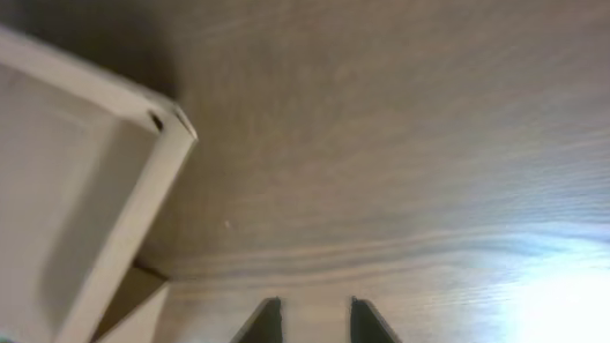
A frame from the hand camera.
Let me know the depth of the surface at (x=501, y=140).
a) 214 mm b) 130 mm
-> a) 214 mm
If I'm looking through this camera, how far away is the surface at (x=565, y=298)?
a) 223 mm b) 483 mm
-> a) 223 mm
What's the camera's distance to the surface at (x=298, y=139)?
a) 108 mm b) 237 mm c) 353 mm d) 160 mm
-> b) 237 mm
